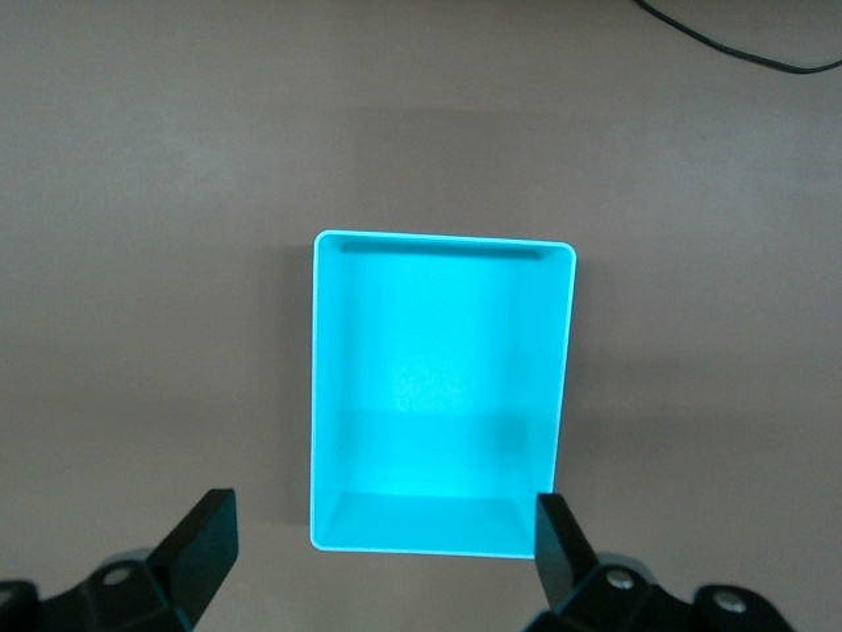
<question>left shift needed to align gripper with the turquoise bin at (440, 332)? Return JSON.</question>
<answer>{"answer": false}</answer>
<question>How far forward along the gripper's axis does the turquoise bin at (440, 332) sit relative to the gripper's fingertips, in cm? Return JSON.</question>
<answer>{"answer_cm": 37.7}</answer>
